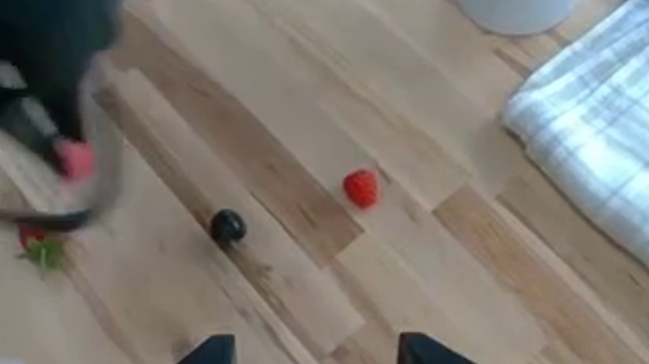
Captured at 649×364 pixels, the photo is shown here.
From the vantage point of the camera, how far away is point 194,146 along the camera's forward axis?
0.500 m

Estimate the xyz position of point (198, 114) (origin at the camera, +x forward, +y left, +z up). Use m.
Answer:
(0.513, 0.101, 0.052)

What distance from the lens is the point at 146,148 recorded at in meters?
0.500

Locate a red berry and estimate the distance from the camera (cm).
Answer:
(42,245), 44.6 cm

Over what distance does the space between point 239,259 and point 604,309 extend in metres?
0.251

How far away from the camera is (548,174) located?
48.4 cm

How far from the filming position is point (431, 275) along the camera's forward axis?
45.7cm

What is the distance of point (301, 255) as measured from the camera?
0.462m

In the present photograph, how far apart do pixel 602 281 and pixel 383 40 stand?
0.248 m

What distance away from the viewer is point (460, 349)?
17.07 inches

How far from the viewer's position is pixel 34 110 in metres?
0.322

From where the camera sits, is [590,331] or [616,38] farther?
[616,38]

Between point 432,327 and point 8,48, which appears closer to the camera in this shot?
point 8,48

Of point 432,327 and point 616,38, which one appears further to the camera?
point 616,38

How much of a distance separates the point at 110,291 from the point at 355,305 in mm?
174

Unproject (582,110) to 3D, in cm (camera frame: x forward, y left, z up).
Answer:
(49.0, -18.3, 4.9)

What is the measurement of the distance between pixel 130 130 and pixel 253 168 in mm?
105

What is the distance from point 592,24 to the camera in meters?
0.552
